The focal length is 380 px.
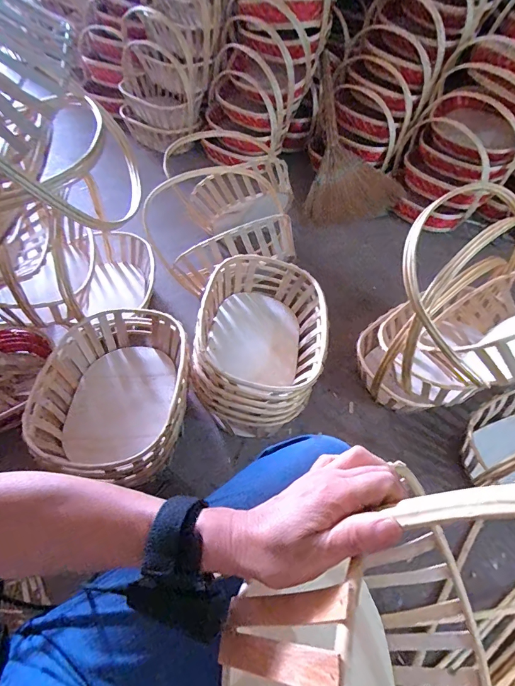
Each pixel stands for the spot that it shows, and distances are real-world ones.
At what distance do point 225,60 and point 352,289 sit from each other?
3.863ft

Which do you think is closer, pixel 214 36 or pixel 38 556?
pixel 38 556

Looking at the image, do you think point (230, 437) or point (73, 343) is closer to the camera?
point (73, 343)

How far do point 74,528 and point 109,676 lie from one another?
6.83 inches

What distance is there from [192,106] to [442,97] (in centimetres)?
108.1

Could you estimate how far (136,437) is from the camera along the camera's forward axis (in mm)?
798

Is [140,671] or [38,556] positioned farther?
[140,671]

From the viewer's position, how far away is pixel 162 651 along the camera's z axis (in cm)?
34.7

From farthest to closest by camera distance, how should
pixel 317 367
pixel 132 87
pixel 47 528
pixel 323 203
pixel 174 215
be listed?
pixel 132 87 > pixel 323 203 > pixel 174 215 > pixel 317 367 > pixel 47 528

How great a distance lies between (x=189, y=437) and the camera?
3.239ft

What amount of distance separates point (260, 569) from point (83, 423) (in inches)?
27.03

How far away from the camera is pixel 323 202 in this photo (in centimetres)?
149.8

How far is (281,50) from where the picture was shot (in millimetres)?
1496

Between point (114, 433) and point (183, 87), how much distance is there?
1650 millimetres

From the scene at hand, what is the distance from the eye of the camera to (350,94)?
150.6 cm

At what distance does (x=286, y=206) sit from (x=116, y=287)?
0.709 meters

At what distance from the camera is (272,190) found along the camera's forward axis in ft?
4.240

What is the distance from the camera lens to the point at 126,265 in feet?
4.338

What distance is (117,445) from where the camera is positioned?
2.589 ft

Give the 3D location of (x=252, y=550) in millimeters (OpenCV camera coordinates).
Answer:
(-3, 140, 257)

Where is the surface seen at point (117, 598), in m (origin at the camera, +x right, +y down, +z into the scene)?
(-0.139, 0.253, 0.376)

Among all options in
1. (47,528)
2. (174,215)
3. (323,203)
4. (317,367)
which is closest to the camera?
(47,528)

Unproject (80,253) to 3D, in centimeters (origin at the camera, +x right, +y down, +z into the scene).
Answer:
(-53.7, -27.3, 115.6)
